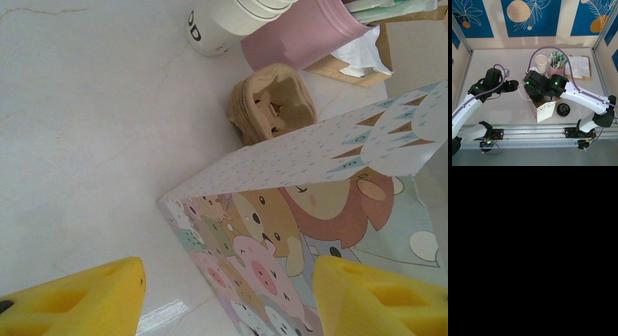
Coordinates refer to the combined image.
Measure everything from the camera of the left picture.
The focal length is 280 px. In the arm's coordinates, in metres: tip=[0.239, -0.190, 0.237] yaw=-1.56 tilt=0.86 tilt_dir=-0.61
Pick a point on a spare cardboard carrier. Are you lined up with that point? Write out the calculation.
Spare cardboard carrier: pixel (273, 105)
Spot straight below the gripper: (105, 244)
Offset right in the image ≈ 0.195 m
Offset up in the image ≈ 0.181 m
Image right, in the arm's axes = (cos(yaw), sin(yaw)) = (cos(-1.56), sin(-1.56)) = (0.011, -1.000)
Image up, in the arm's axes = (-sin(yaw), cos(yaw)) = (1.000, 0.011)
Move = offset right × image right + offset up × image up = 0.195 × (0.011, -1.000) + 0.181 × (1.000, 0.011) = (0.183, -0.193) m
Goal = tip + move = (0.239, -0.190) + (0.183, -0.193) = (0.422, -0.383) m
Distance to move = √(0.183² + (-0.193)²) = 0.266 m
Lined up (within 0.02 m)? 0.266 ≥ 0.02, so no
